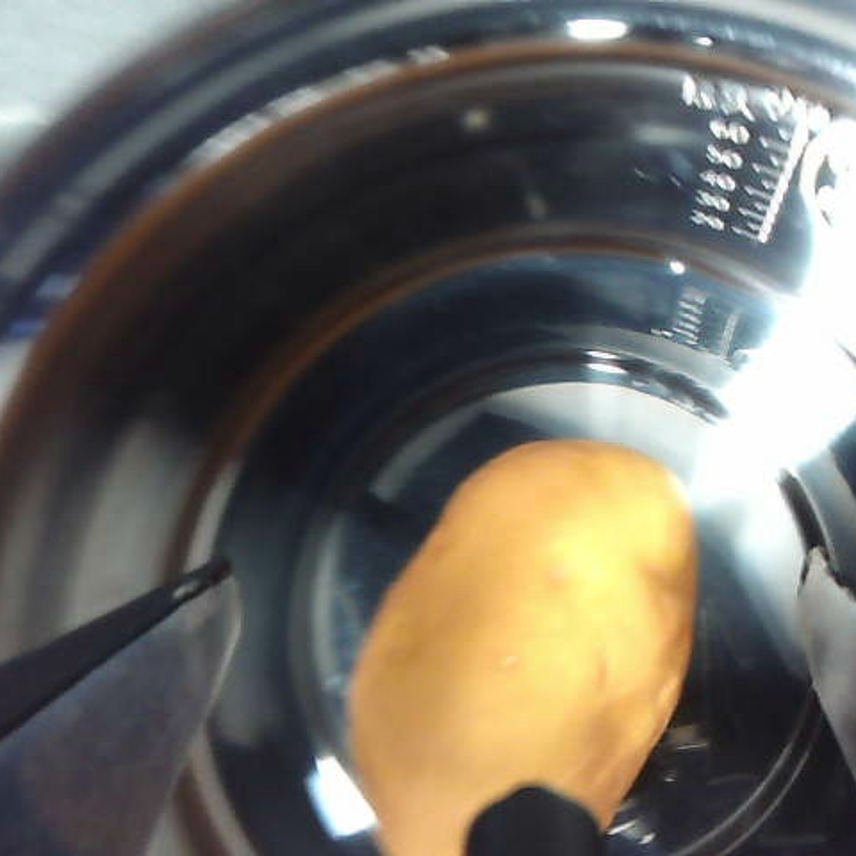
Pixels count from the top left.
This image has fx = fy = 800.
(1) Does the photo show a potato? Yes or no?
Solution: Yes.
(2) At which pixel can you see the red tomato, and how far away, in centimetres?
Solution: Not visible.
